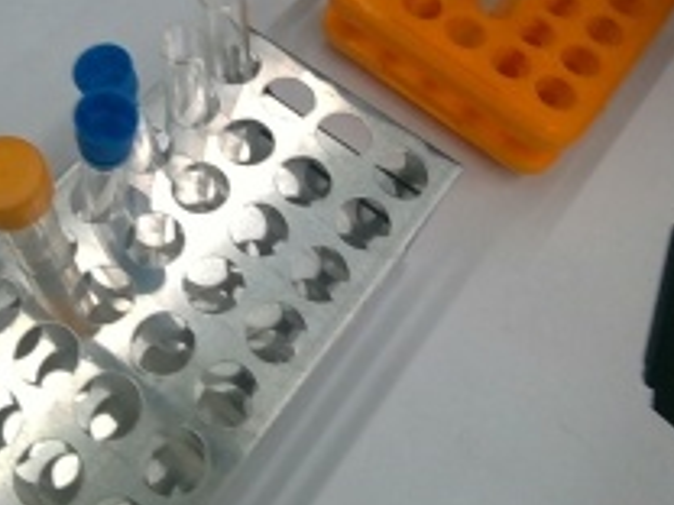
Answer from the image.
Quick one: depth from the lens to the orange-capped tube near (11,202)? 0.15 m
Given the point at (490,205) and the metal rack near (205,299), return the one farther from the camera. the point at (490,205)
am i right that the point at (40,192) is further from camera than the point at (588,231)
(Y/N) N
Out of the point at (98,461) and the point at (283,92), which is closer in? the point at (98,461)
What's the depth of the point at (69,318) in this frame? 0.20 m
